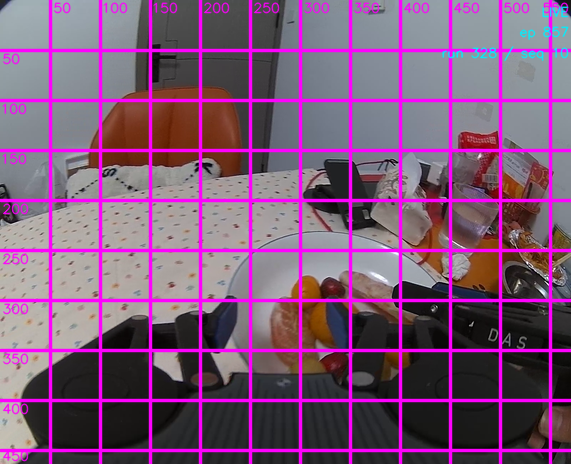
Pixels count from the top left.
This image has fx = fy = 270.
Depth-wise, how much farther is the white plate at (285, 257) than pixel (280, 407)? 22 centimetres
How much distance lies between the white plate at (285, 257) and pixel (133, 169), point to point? 57 centimetres
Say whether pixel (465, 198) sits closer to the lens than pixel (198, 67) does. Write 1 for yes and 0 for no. 1
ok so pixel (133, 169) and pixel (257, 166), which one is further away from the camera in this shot Pixel (257, 166)
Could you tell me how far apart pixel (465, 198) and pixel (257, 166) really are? 167 centimetres
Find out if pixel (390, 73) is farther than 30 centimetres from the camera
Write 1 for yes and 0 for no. 1
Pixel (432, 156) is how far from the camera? 75 centimetres
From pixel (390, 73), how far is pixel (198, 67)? 108 centimetres
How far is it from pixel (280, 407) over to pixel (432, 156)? 92 centimetres
